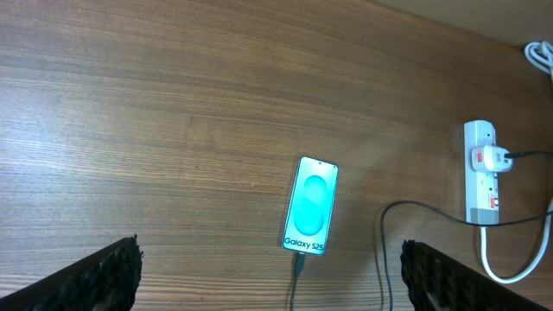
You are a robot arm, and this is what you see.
The left-right offset of the phone located at (315, 182) with respect to the end effector is 6 centimeters right.
Ignoring sideways offset, the phone located at (315, 182) is ahead of the fingertips along the tool axis by 31 centimeters.
